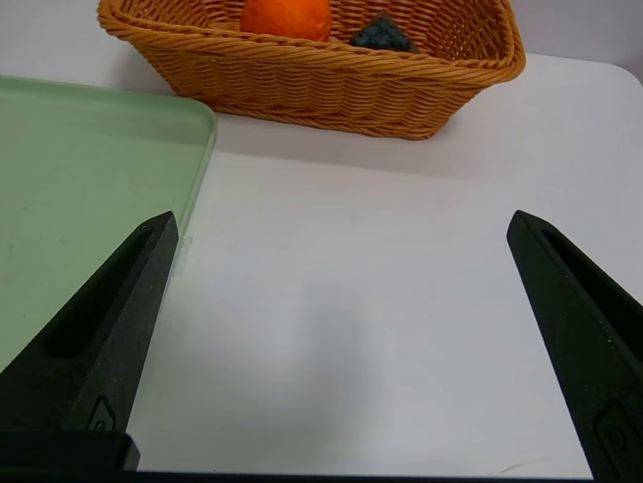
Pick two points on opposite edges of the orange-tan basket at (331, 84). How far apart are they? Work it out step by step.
Physical span ≈ 25.9 cm
Edges: (157, 69), (522, 69)
Apparent span = 522 - 157 = 365 px
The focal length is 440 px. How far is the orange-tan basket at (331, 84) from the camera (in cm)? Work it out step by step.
Depth = focal length × physical span / apparent span = 440 × 25.9 / 365 = 31.2 cm
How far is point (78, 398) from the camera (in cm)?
6.8
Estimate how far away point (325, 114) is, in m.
0.357
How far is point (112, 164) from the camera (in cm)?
32.7
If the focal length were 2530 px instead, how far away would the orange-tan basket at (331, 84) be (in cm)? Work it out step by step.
Depth = focal length × physical span / apparent span = 2530 × 25.9 / 365 = 179.5 cm
